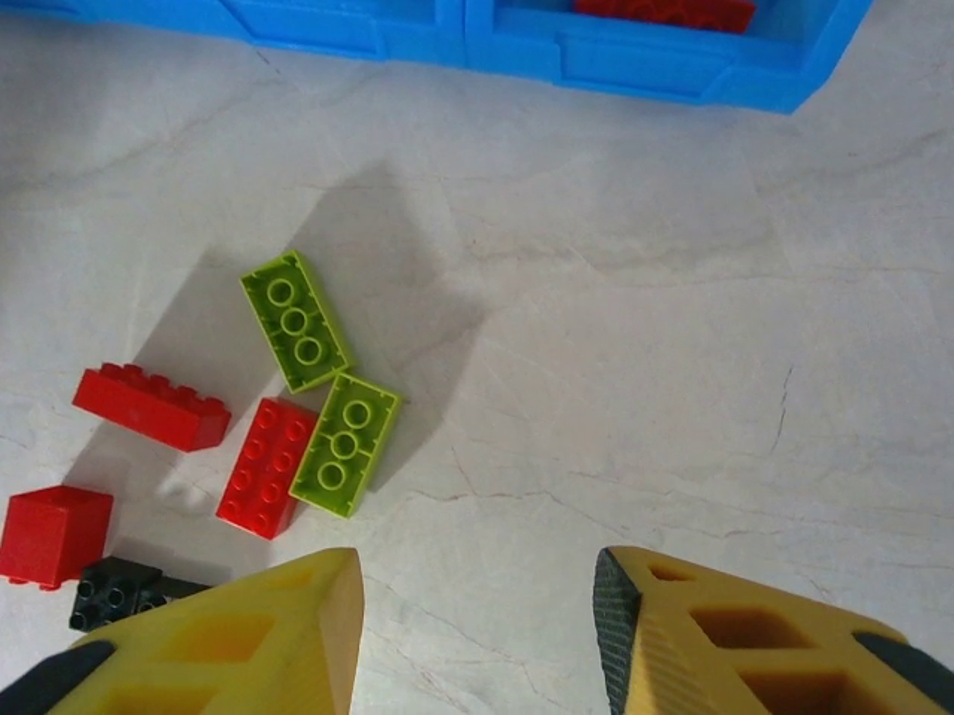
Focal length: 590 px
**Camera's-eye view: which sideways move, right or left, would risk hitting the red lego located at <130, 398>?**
left

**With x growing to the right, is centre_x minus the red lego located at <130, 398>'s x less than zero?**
no

